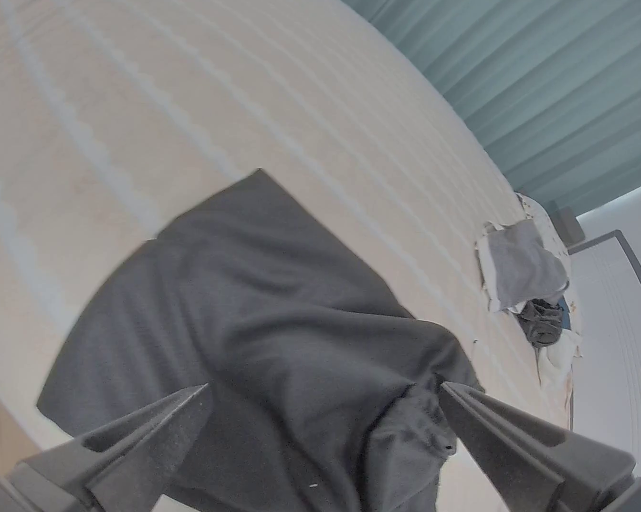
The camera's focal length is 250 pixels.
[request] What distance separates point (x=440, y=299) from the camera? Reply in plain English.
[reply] About 0.275 metres.
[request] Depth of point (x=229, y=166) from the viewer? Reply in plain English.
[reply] It's about 0.185 metres away.
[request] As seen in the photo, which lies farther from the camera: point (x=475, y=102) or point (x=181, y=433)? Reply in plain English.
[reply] Point (x=475, y=102) is more distant.
